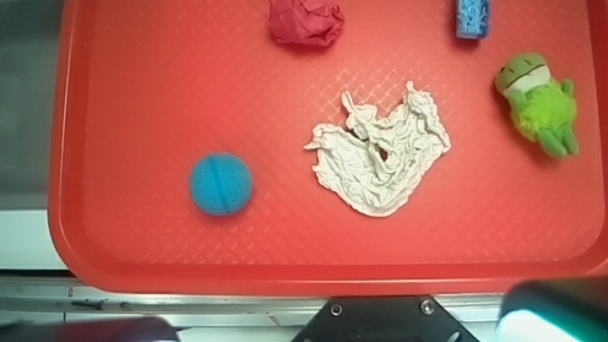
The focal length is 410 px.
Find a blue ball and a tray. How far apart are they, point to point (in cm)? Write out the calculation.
Blue ball: pixel (220, 183), depth: about 27.3 cm
Tray: pixel (135, 61), depth: about 30.5 cm
Offset across the image: about 12.1 cm
Depth offset = 30.5 - 27.3 = 3.2 cm
Distance = sqrt(offset across the image^2 + depth offset^2) = sqrt(12.1^2 + 3.2^2) = 12.5 cm
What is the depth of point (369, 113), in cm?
30.2
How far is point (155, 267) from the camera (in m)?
0.289
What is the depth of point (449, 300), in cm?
29.3
